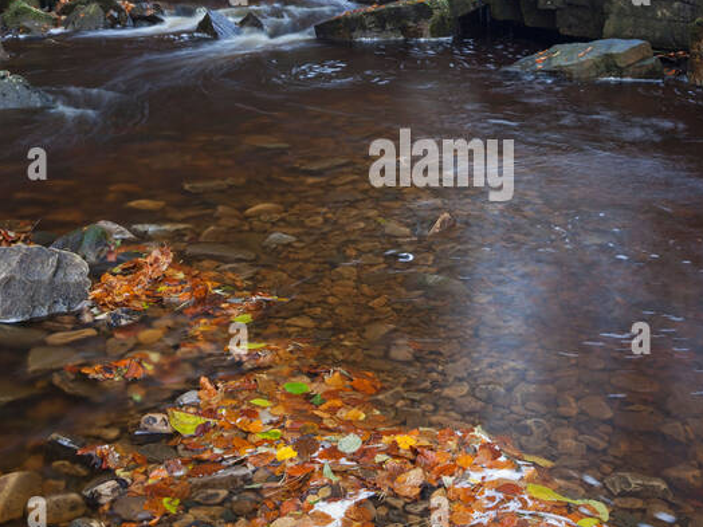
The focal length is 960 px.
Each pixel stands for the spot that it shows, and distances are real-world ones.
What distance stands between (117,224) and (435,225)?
192 centimetres

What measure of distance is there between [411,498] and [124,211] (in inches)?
145

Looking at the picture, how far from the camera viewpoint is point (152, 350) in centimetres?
440

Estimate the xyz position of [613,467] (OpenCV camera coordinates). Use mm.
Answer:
(981, 757, 3512)

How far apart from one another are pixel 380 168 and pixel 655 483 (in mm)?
4227

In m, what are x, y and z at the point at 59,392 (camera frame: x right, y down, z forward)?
(-1.18, 0.52, 4.08)

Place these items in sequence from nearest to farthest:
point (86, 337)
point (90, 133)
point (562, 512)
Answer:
point (562, 512) < point (86, 337) < point (90, 133)

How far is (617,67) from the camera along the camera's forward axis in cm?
975

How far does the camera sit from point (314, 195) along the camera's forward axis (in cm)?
665

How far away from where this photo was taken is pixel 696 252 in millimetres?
5559

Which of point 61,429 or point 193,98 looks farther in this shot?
point 193,98

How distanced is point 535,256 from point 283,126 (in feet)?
11.9

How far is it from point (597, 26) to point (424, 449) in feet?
27.0

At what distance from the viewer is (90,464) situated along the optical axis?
3590 mm

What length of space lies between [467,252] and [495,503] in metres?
2.50

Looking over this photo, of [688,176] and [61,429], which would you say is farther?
[688,176]

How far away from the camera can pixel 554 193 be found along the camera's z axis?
6671mm

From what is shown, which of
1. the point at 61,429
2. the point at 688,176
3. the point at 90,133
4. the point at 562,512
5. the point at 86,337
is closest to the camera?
the point at 562,512

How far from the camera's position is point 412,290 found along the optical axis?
16.6 ft

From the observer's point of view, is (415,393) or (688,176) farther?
(688,176)

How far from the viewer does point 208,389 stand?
406 centimetres

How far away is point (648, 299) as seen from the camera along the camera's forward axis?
4.96m

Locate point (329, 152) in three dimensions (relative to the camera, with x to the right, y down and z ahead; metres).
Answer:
(-0.16, -0.90, 7.73)
